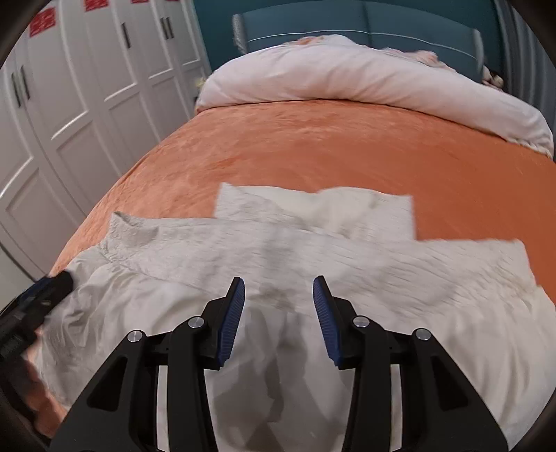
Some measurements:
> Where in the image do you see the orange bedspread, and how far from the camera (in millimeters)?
(347, 146), 394 mm
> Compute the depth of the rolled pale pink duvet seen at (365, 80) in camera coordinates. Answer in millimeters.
521
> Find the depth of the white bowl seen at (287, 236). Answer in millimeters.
Not in frame.
